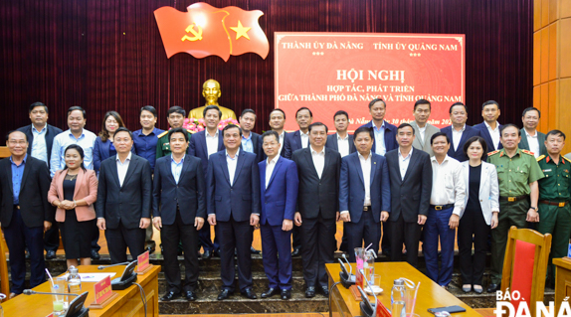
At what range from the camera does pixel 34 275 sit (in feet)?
10.6

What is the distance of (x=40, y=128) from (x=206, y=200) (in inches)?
74.7

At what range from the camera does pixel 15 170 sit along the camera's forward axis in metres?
3.21

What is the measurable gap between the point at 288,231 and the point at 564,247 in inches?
91.5

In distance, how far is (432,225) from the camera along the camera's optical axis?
10.2 feet

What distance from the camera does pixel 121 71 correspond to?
6411 millimetres

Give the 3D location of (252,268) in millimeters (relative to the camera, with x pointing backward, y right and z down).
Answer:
(-3532, -298, 994)

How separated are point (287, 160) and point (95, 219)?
5.22 ft

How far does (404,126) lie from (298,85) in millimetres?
3475

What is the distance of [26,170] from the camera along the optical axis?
316cm

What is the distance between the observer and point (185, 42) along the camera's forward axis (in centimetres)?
636

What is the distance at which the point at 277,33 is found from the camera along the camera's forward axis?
6.36 meters

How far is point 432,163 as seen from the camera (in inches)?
124

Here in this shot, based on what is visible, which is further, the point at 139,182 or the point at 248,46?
the point at 248,46

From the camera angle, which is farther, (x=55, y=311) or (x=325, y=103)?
(x=325, y=103)

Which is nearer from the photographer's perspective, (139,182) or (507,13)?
(139,182)

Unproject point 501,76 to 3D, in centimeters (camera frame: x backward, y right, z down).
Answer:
(-667, 378, -144)

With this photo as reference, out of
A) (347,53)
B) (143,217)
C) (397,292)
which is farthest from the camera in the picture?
(347,53)

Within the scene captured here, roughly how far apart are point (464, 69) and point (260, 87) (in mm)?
3384

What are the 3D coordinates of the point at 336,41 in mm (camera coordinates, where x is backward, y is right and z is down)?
(-6311, 838, -1915)

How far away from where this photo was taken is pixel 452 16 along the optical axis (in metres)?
6.52

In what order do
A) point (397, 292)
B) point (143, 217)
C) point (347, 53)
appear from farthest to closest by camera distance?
point (347, 53)
point (143, 217)
point (397, 292)

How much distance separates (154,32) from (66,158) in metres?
3.94
